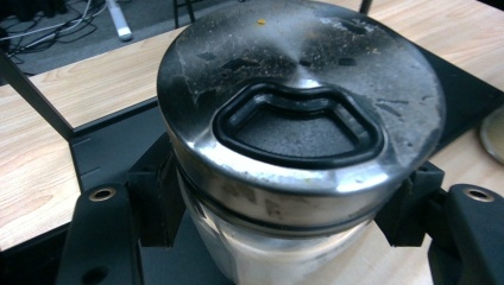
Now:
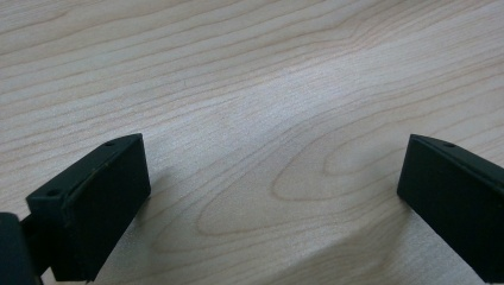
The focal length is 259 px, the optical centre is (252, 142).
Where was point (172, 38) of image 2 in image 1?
out of view
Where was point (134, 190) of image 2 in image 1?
on the gripper
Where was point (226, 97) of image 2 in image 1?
out of view
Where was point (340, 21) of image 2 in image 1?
out of view
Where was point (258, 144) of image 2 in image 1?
out of view
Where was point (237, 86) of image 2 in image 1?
out of view
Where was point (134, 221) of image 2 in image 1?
out of view
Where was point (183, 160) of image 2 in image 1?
out of view
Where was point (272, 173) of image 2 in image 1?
out of view
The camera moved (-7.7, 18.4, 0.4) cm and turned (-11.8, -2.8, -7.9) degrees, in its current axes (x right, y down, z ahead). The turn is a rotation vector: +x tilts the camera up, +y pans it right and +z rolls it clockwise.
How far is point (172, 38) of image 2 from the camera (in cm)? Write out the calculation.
Match in image 1: out of view, so can't triangulate
Estimated depth ≈ 15.0 cm
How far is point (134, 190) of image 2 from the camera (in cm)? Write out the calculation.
Match in image 1: it moves with the camera, so can't triangulate
Estimated depth ≈ 8.4 cm
